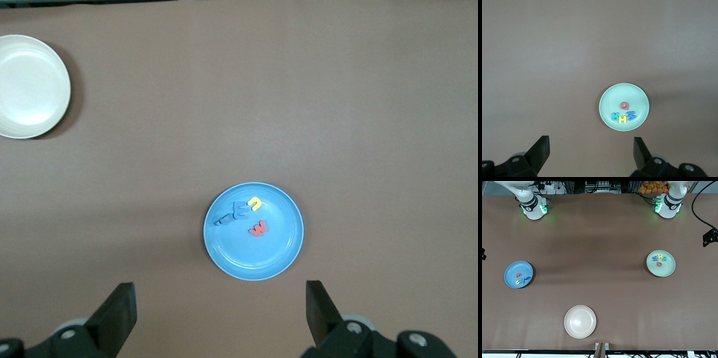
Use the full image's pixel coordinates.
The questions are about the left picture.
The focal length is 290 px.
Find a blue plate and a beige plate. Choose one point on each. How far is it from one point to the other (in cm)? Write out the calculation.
Blue plate: pixel (254, 261), depth: about 58.9 cm
Beige plate: pixel (30, 85), depth: about 57.6 cm
Gap in the image plane: about 57.5 cm
Depth gap = 58.9 - 57.6 = 1.3 cm
Total distance = sqrt(gap in the image plane^2 + depth gap^2) = sqrt(57.5^2 + 1.3^2) = 57.5 cm
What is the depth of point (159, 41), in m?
0.575
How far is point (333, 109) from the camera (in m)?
0.583
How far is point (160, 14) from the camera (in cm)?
57.2
